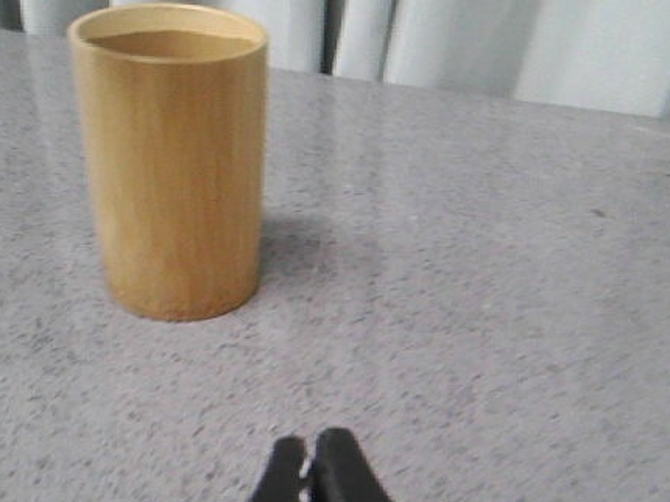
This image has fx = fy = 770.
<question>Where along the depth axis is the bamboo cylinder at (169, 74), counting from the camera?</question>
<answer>The camera is 0.297 metres from the bamboo cylinder at (169, 74).</answer>
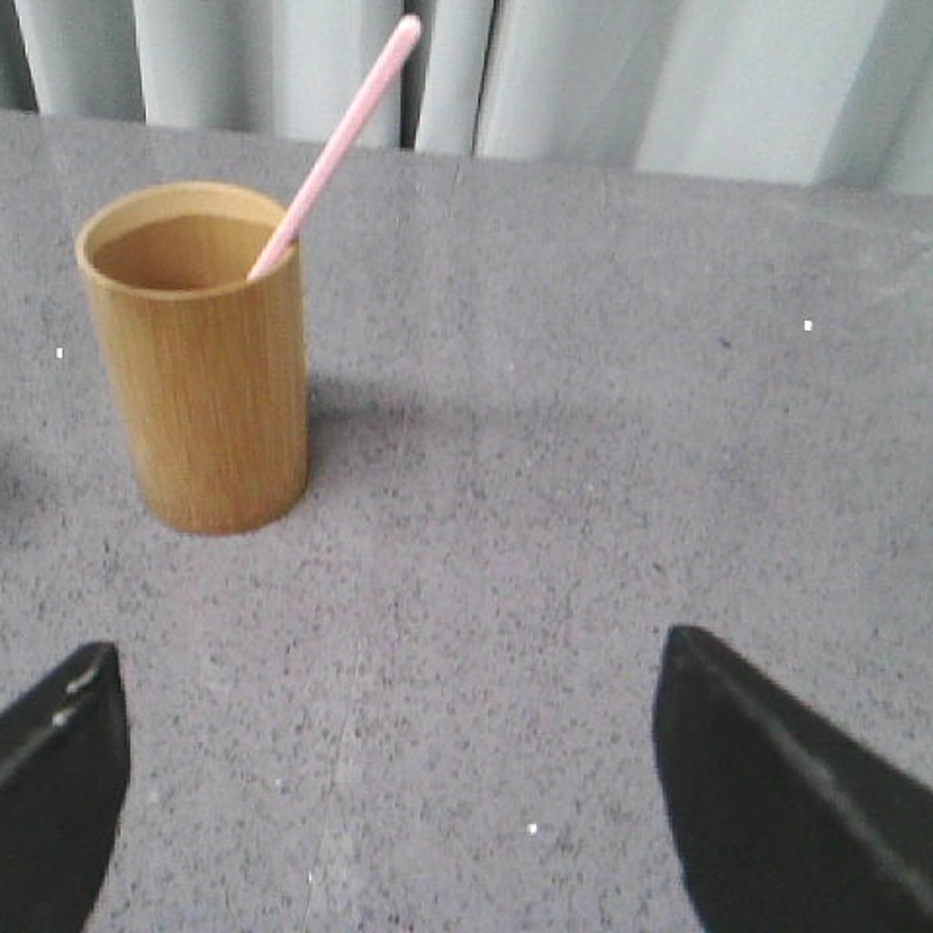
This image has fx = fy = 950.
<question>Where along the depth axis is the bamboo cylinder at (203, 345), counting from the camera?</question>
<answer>The camera is 0.347 metres from the bamboo cylinder at (203, 345).</answer>
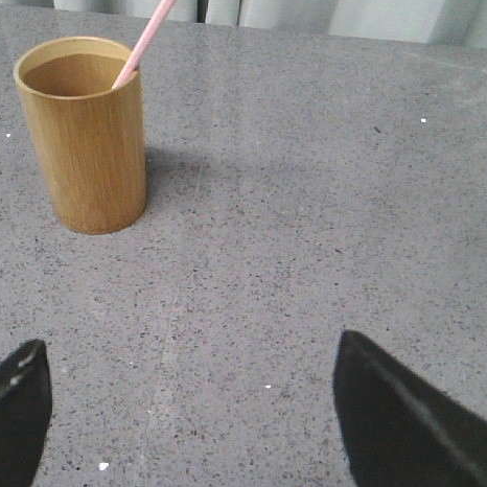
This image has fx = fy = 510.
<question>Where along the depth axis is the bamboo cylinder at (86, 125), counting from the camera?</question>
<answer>The camera is 0.333 metres from the bamboo cylinder at (86, 125).</answer>
